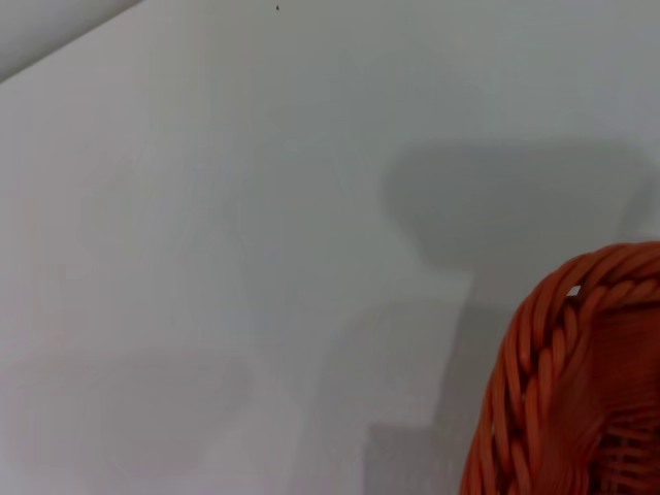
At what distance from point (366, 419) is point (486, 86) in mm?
144

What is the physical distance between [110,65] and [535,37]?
20.8cm

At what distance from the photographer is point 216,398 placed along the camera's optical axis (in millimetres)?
262

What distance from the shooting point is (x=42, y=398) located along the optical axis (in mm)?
287

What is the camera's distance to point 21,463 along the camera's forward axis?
11.08 inches

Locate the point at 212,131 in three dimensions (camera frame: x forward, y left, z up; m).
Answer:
(0.296, 0.052, 0.056)

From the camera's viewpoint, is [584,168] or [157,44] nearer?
[584,168]

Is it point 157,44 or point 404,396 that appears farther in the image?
point 157,44

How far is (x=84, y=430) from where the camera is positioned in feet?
0.91

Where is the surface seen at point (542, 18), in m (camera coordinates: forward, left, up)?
(0.263, -0.091, 0.096)

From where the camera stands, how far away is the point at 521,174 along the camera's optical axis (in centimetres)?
24.9

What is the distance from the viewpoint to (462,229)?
9.85 inches

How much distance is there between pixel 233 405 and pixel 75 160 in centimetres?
15.1

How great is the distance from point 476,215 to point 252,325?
103 mm

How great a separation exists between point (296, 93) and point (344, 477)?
16.7 centimetres

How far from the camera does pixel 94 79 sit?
328 mm

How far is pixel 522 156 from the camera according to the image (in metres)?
0.25

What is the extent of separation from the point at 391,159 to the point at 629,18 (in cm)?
10.9

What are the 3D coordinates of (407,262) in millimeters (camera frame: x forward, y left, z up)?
(253, -34, -5)

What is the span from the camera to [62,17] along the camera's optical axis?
0.34 metres
